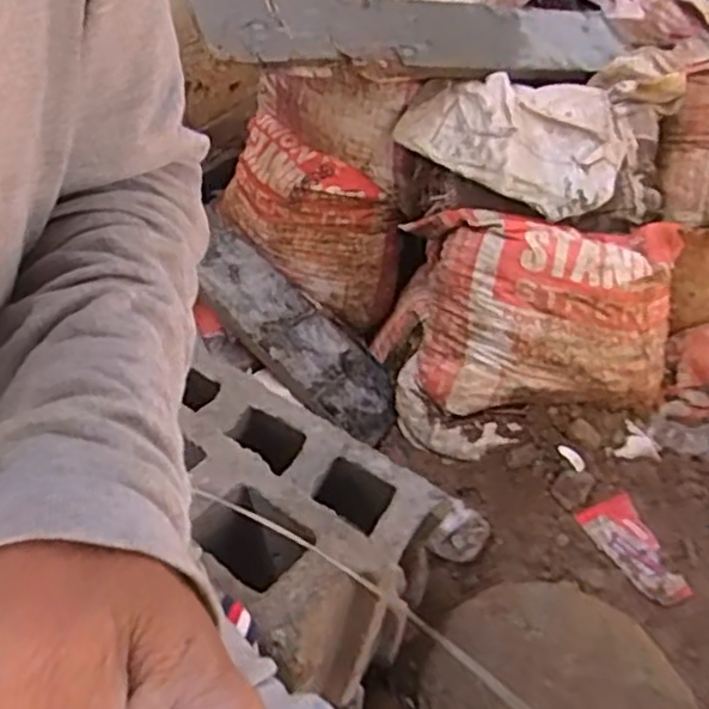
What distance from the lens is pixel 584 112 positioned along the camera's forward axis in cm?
114.7

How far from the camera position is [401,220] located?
4.210ft

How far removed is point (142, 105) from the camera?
29.4 centimetres

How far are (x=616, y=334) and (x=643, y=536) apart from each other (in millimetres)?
250

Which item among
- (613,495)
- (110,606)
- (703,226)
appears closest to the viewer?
(110,606)

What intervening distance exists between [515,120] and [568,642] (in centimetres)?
68.3

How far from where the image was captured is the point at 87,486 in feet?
0.602

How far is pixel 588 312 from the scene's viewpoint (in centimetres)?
104.6

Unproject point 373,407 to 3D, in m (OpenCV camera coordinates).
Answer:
(0.021, 0.073, 1.156)

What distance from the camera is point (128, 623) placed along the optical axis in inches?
6.38

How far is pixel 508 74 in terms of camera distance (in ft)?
3.788

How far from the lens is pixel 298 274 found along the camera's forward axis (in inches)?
48.60

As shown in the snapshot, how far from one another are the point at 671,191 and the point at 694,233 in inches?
2.92

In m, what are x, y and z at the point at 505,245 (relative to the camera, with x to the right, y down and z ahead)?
(0.197, -0.152, 1.072)

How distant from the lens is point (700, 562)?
3.205ft

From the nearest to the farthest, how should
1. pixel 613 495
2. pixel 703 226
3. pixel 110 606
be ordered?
pixel 110 606, pixel 613 495, pixel 703 226

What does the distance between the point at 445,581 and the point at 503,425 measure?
0.217 metres

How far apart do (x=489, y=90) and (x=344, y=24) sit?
234mm

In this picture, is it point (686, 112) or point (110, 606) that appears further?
point (686, 112)

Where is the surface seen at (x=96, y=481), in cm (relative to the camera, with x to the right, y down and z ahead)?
(-6.4, 3.1, 18.5)

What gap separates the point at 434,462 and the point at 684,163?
62.1cm

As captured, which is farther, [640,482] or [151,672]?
[640,482]
